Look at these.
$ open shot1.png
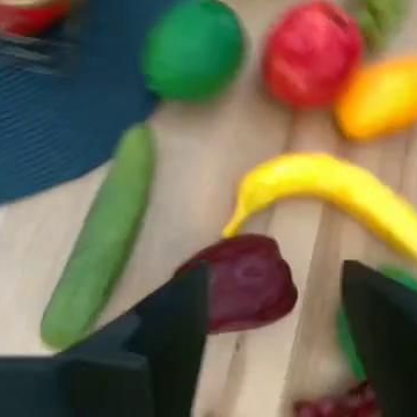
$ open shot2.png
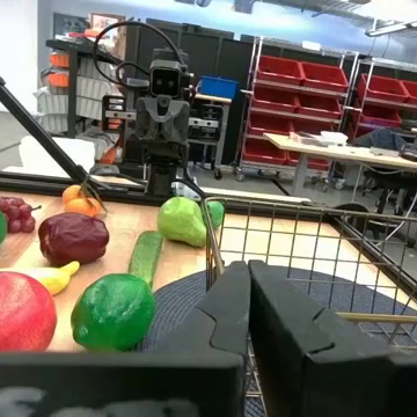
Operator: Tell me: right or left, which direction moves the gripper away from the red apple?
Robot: Right.
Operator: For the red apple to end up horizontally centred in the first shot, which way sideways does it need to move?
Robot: Right.
